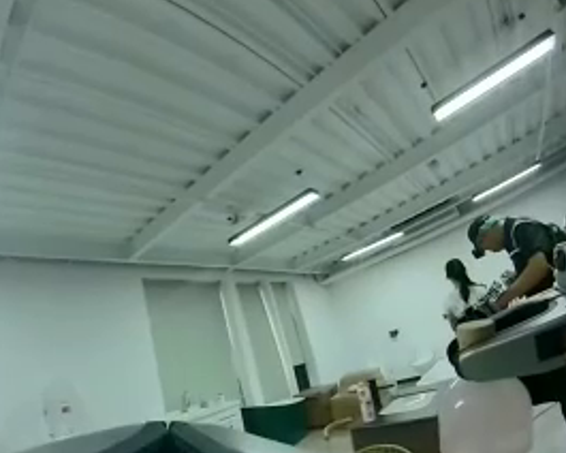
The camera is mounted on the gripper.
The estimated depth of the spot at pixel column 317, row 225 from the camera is 4.9 metres.
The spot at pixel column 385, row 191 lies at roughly 4.8 metres from the camera.
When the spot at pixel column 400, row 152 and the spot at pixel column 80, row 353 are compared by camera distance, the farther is the spot at pixel column 400, row 152.
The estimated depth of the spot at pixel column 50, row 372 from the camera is 2.4 metres.
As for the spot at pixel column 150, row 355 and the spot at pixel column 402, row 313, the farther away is the spot at pixel column 402, row 313.
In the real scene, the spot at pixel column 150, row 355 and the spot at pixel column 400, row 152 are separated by 3.8 metres, point to point.
